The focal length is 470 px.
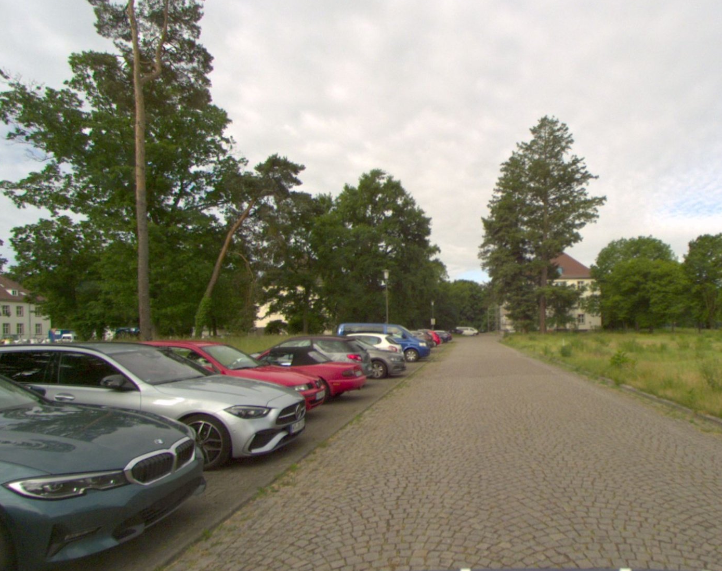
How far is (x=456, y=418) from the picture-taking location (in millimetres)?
8348

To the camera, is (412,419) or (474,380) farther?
(474,380)

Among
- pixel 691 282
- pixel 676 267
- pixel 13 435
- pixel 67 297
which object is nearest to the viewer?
pixel 13 435

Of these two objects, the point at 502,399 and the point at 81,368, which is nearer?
the point at 81,368

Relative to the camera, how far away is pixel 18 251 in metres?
68.2

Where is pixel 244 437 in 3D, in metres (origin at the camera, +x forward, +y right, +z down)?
(5.69, -1.25, 1.74)

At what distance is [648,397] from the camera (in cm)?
921

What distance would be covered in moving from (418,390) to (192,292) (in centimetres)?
4223

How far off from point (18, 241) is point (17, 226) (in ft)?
6.60

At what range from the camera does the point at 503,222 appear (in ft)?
200

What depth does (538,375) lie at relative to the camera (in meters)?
14.6

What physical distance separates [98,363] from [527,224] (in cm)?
6152

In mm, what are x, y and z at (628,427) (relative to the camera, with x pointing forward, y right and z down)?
(6546, 4206, 2204)

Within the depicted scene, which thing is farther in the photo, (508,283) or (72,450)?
(508,283)

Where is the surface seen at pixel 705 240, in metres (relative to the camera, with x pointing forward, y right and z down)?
(45.37, 37.54, -5.29)

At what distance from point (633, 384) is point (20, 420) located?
1122cm

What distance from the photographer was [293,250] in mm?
62484

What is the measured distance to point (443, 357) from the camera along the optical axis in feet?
90.9

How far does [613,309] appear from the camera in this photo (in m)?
65.6

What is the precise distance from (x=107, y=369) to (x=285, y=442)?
7.49 feet

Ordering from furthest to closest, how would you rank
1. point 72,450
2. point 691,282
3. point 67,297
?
1. point 67,297
2. point 691,282
3. point 72,450

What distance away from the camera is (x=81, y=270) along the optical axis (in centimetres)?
7471

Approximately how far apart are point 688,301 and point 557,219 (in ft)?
63.8
